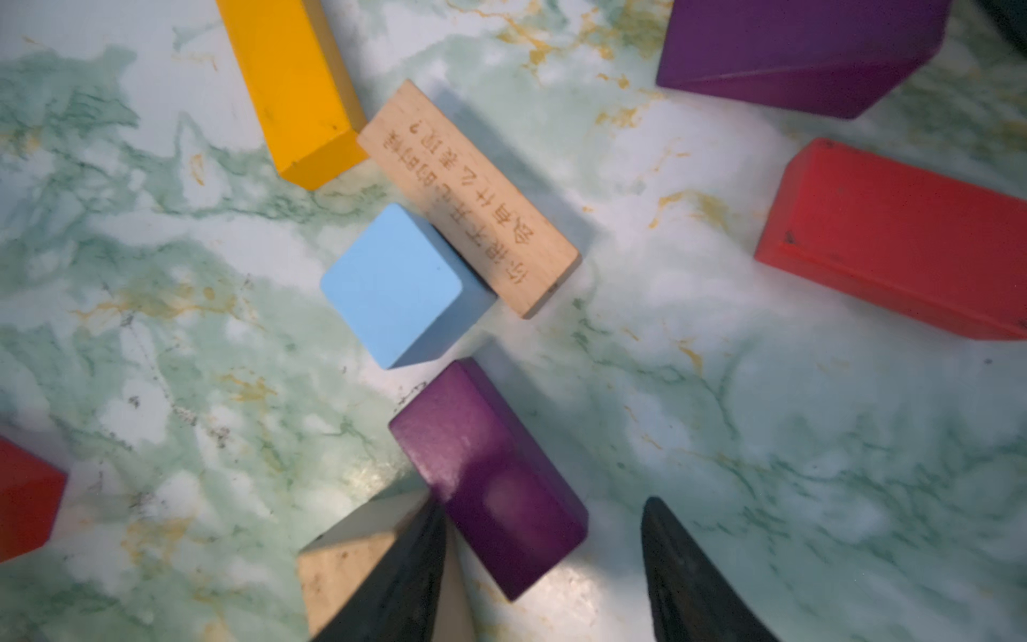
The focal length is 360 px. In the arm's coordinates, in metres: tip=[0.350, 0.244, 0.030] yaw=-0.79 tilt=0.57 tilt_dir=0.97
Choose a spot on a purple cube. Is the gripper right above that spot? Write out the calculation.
Purple cube: pixel (515, 509)
Going straight down, the gripper lands at: (538, 507)
Gap right in the image ~ -0.006 m
Gap up in the image ~ -0.001 m
Image right, in the arm's axes = (cos(yaw), sin(yaw)) = (cos(-0.79), sin(-0.79)) = (0.704, -0.710)
Image up, in the arm's axes = (-sin(yaw), cos(yaw)) = (0.710, 0.704)
Move = gap right * image right + gap up * image up = -0.006 * (0.704, -0.710) + (-0.001) * (0.710, 0.704) = (-0.005, 0.004) m
New position = tip + move = (0.350, 0.244) + (-0.005, 0.004) = (0.345, 0.248) m
Length of the move = sqrt((-0.005)**2 + 0.004**2) = 0.006 m
Lined up (within 0.02 m)? 0.006 < 0.02, so yes
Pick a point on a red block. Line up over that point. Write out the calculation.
Red block: pixel (886, 230)
Going straight down, the gripper lands at: (538, 507)
Gap right in the image ~ 0.091 m
Gap up in the image ~ 0.070 m
Image right, in the arm's axes = (cos(yaw), sin(yaw)) = (cos(-0.79), sin(-0.79)) = (0.704, -0.710)
Image up, in the arm's axes = (-sin(yaw), cos(yaw)) = (0.710, 0.704)
Move = gap right * image right + gap up * image up = 0.091 * (0.704, -0.710) + 0.070 * (0.710, 0.704) = (0.114, -0.015) m
New position = tip + move = (0.350, 0.244) + (0.114, -0.015) = (0.464, 0.229) m
Length of the move = sqrt(0.114**2 + (-0.015)**2) = 0.115 m
Lined up already (within 0.02 m)? 0.115 >= 0.02, so no
